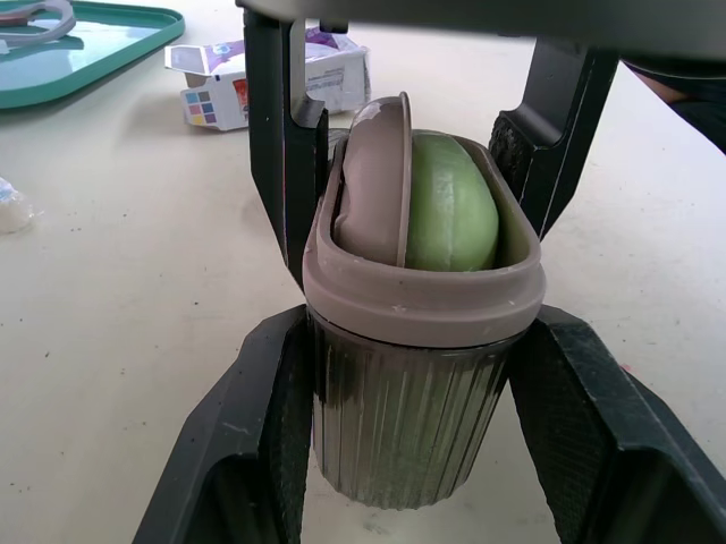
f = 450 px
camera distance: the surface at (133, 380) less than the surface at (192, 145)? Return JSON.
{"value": true}
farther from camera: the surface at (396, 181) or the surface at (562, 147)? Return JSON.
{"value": "surface at (562, 147)"}
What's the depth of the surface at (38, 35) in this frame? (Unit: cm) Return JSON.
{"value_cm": 35.6}
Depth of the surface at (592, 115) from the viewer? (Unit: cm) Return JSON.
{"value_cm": 9.5}
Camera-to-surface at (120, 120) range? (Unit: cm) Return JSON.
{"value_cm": 28.5}
